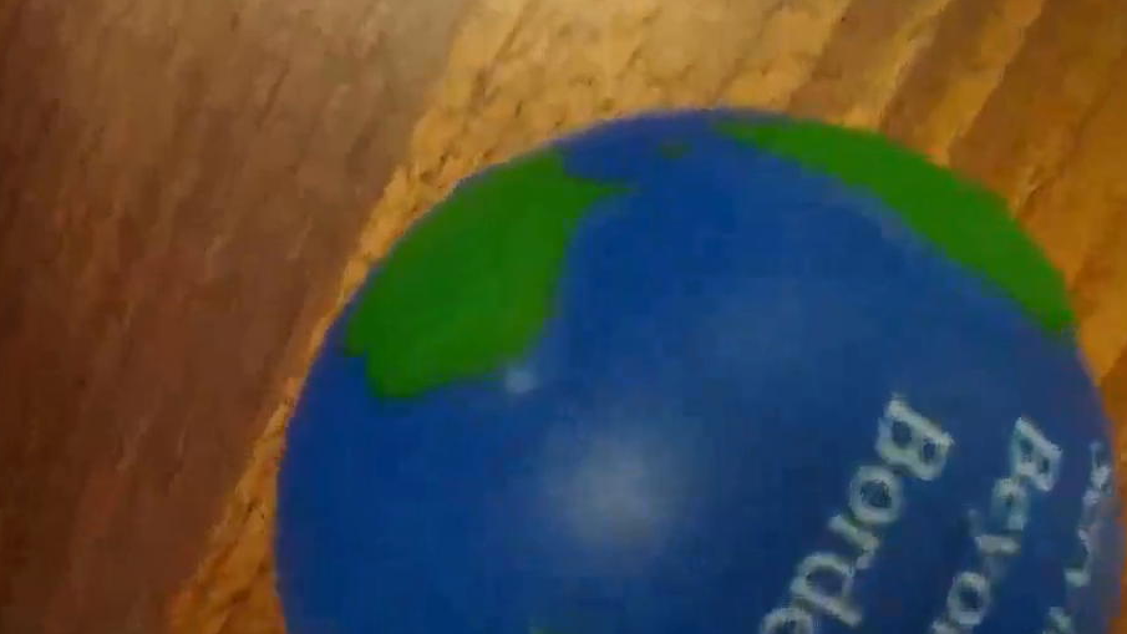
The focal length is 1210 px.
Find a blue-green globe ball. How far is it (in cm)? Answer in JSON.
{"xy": [699, 531], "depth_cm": 6.6}
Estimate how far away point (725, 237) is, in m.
0.072
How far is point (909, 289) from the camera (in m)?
0.071
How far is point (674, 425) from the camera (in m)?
0.067
